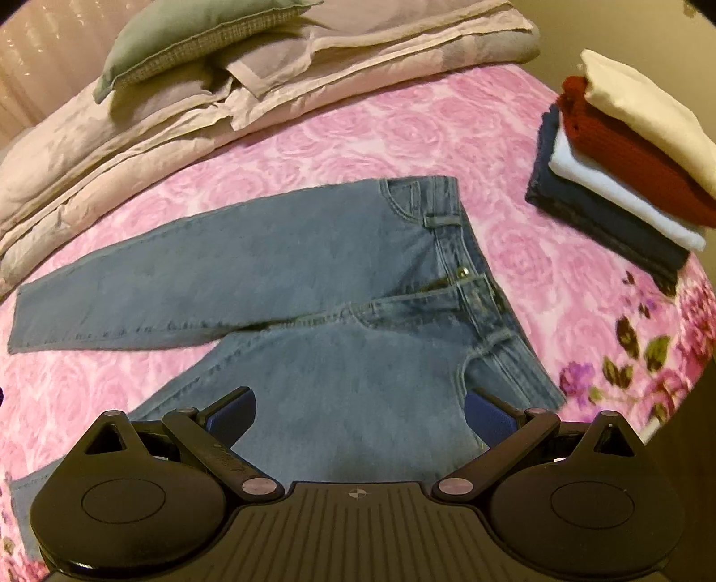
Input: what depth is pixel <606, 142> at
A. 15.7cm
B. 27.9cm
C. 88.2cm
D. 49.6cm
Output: B.
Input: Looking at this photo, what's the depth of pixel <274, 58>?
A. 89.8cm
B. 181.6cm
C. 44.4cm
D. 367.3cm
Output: C.
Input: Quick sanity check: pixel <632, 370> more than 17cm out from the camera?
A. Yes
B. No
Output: A.
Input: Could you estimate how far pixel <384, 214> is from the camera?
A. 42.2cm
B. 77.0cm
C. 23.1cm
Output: A.
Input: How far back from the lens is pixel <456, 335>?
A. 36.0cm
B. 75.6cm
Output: A.
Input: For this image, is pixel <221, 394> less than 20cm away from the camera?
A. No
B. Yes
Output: A.
